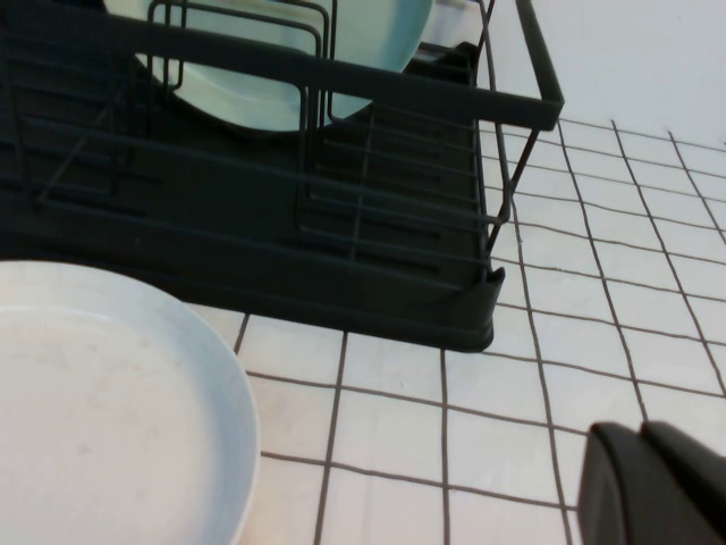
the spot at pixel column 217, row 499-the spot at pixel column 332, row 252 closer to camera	the spot at pixel column 217, row 499
